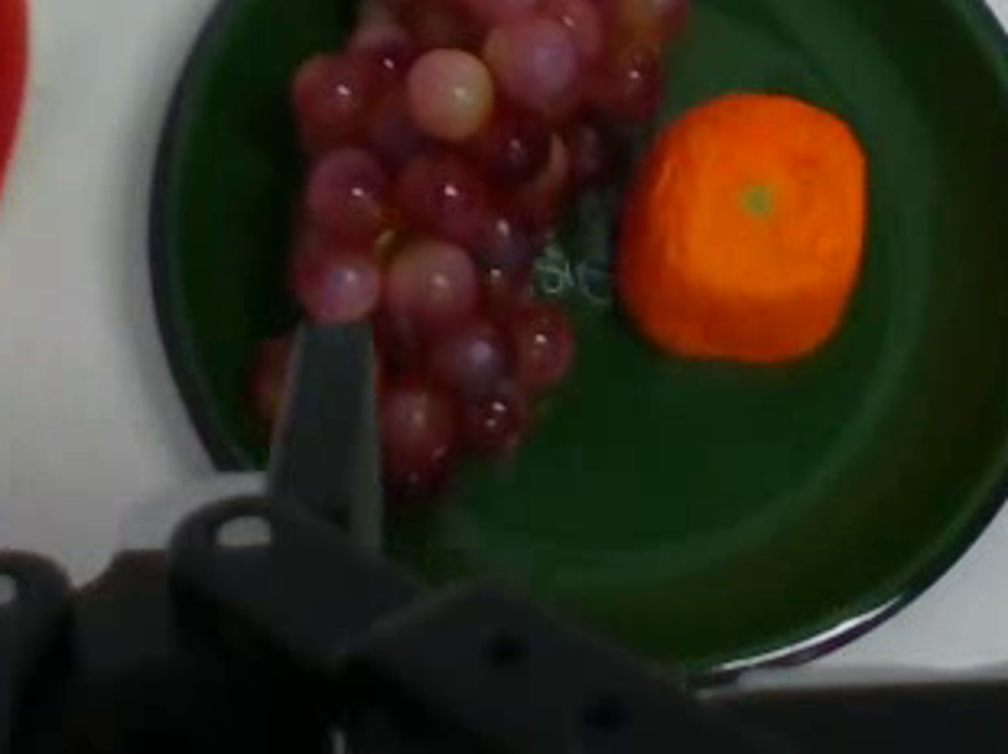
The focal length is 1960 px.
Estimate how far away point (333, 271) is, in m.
0.43
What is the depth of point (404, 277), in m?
0.43
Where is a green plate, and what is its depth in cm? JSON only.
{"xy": [726, 515], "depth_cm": 47.3}
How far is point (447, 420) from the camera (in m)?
0.45
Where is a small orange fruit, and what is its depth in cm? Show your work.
Position in the image: (749, 196)
Edge pixels: (741, 95), (741, 359)
Span in pixels = 359 − 95 = 264 px
True span ≈ 6.3 cm
Distance = focal length × true span ÷ span in pixels = 1960 × 6.3 ÷ 264 = 46.8 cm
